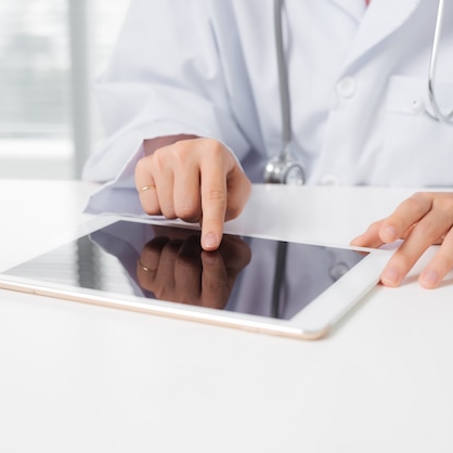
* **the digital tablet or pixel 143,4 nearer camera:** the digital tablet
* **the stethoscope chest piece distance to camera:** 103.4 cm
* **lens-to-pixel 163,65 distance:** 109.1 cm
* **the digital tablet at pixel 201,275 ↔ the stethoscope chest piece at pixel 284,171 distance:** 34.3 cm
* **distance camera to pixel 290,24:** 108.7 cm
* **depth reading for pixel 310,340:** 62.6 cm
